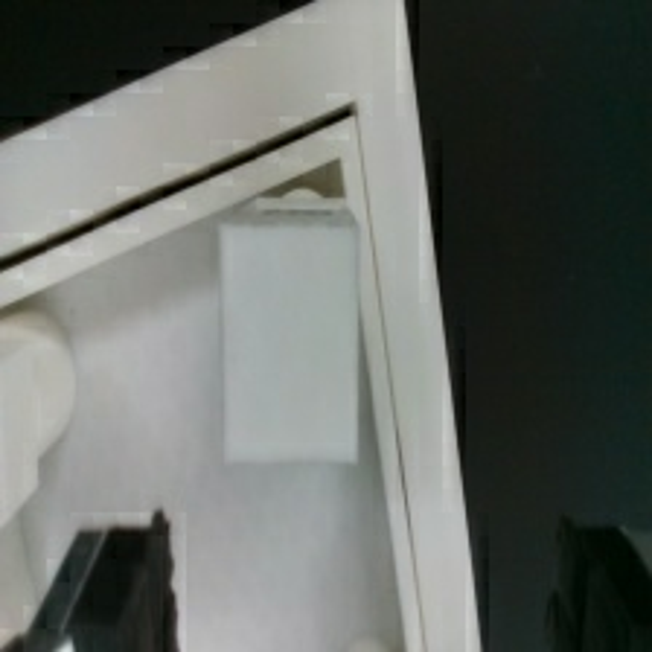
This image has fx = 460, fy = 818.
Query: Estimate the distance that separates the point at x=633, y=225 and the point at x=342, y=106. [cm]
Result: 12.9
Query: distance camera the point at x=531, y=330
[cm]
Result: 19.6
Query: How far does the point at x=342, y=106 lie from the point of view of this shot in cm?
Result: 16.0
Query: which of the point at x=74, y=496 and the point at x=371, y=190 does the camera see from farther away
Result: point at x=74, y=496
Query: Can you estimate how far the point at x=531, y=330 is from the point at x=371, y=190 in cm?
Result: 8.4
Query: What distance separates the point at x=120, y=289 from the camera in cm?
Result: 18.9
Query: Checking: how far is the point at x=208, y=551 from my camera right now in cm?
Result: 20.2
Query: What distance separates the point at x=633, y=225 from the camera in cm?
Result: 19.3
